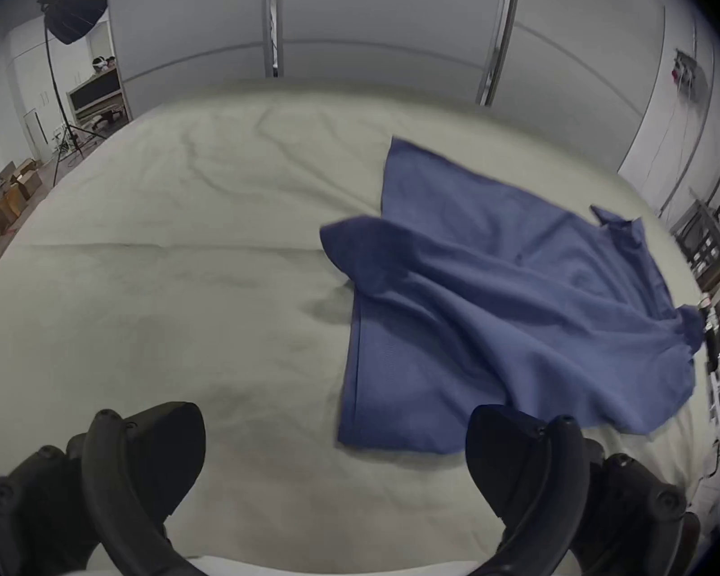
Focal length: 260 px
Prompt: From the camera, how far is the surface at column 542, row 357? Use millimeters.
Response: 150 mm

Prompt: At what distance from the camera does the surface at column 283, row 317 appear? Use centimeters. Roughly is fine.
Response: 16 cm

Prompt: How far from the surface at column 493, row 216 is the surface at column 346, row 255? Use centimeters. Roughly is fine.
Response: 17 cm

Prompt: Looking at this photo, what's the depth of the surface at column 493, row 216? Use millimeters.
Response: 239 mm

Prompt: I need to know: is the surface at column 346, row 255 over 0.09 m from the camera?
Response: yes

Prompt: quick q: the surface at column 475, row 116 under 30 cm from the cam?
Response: no

